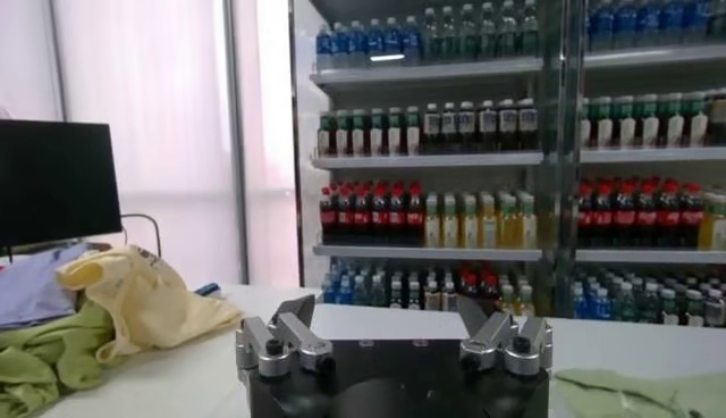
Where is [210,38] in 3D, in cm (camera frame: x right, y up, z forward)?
(-90.8, 104.9, 220.7)

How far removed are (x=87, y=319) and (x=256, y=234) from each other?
192.4cm

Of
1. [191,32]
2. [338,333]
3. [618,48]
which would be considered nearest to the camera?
[338,333]

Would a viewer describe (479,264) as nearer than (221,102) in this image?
Yes

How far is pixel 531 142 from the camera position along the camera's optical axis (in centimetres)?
142.9

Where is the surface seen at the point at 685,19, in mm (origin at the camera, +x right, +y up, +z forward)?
(1127, 680, 1299)

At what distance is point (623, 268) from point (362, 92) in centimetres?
136.8

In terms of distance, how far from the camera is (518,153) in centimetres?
138.8

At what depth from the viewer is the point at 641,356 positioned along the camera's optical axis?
51.3cm

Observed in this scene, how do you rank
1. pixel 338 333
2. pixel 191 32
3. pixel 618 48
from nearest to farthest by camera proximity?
pixel 338 333 → pixel 618 48 → pixel 191 32

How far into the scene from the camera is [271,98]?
2250 mm

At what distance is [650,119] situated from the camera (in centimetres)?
132.3

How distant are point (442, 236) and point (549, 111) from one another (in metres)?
0.596

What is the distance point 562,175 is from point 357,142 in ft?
2.504

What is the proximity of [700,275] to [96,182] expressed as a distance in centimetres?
215.2

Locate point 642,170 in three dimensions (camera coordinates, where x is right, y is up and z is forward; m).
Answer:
(1.200, 0.189, 1.591)

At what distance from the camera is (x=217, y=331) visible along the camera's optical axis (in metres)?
0.614

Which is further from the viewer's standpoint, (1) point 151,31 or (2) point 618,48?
(1) point 151,31

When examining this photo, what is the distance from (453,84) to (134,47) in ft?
6.580

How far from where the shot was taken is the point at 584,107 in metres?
1.379

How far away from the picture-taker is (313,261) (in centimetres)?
183.4

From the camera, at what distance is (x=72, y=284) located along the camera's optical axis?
19.76 inches

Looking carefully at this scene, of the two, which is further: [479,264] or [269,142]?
[269,142]
